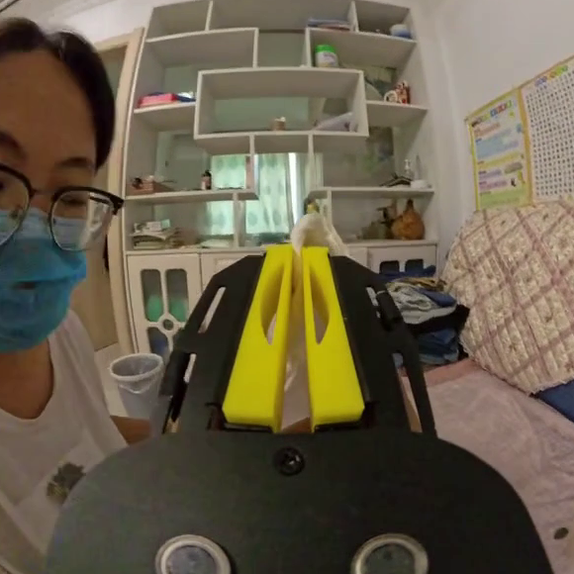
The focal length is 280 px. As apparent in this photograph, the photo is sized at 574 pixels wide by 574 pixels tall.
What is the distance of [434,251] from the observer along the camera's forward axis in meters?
2.006

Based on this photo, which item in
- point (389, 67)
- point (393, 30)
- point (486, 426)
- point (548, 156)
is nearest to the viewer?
point (486, 426)

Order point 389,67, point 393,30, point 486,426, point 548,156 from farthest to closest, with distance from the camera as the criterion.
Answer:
point 389,67 → point 393,30 → point 548,156 → point 486,426

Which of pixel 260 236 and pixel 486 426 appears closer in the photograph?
pixel 486 426

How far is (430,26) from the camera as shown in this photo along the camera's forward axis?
1548 millimetres

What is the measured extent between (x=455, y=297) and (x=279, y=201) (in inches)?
71.24

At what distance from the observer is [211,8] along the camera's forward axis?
153.4cm

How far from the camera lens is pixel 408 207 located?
2.147m

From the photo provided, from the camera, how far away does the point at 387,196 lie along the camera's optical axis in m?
2.248

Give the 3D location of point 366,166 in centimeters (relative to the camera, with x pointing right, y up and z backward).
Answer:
(80.2, 121.4, -259.0)

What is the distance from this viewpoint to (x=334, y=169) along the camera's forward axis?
2.583m

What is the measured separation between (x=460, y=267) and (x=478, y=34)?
1757 millimetres

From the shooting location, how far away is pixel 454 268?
1.399 meters

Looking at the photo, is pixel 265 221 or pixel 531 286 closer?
pixel 531 286

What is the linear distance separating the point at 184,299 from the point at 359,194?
164.1 cm

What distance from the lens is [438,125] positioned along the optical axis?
1767mm

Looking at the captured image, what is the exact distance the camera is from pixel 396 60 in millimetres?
1939

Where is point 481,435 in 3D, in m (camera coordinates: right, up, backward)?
(0.616, -0.511, -0.712)

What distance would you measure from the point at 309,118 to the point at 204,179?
3.825 ft

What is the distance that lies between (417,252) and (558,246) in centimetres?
131.0

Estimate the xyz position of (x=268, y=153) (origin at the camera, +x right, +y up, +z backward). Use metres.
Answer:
(-0.176, 1.147, -2.256)

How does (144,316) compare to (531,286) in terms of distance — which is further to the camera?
(144,316)

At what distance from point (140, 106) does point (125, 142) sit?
0.357 meters
